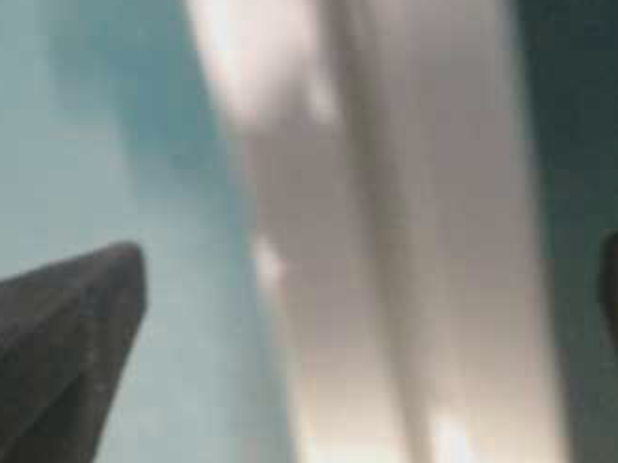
Checking: how far is pixel column 289, row 443 from pixel column 481, row 378? Report lengths in mm. Format: JSON
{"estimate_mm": 53}
How far from the camera would you say pixel column 97, row 32 is? Report lengths in mm. Format: JSON
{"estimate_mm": 173}
For this image, is the camera closer to pixel column 481, row 378 or not, when compared with pixel column 289, row 443? Format: JSON
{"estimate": true}
Distance of pixel column 146, row 157 relative to pixel column 97, row 32? Report lengths in mm. Format: JSON
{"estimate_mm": 19}
Need depth of pixel column 615, row 188 from the camera. Report lengths in mm. Format: JSON
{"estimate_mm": 176}
I want to know how far pixel column 538, row 51 is from the camera. Report lengths in mm. Format: JSON
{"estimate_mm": 168}
What's the depth of pixel column 343, row 421 in this frame? Report lengths in mm. Format: JSON
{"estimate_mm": 157}
